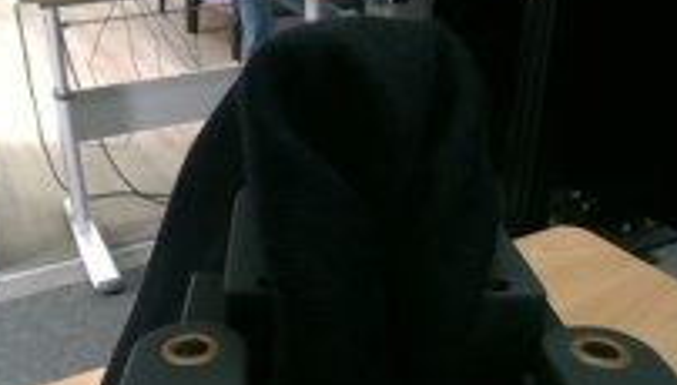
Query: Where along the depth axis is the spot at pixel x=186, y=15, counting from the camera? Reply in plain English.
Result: Roughly 12.7 ft from the viewpoint.
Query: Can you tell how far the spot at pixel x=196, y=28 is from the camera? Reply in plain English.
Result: Approximately 12.1 ft.
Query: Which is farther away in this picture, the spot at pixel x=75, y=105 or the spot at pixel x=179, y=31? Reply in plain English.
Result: That's the spot at pixel x=179, y=31.
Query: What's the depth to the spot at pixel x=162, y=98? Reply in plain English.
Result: Maybe 6.7 ft.
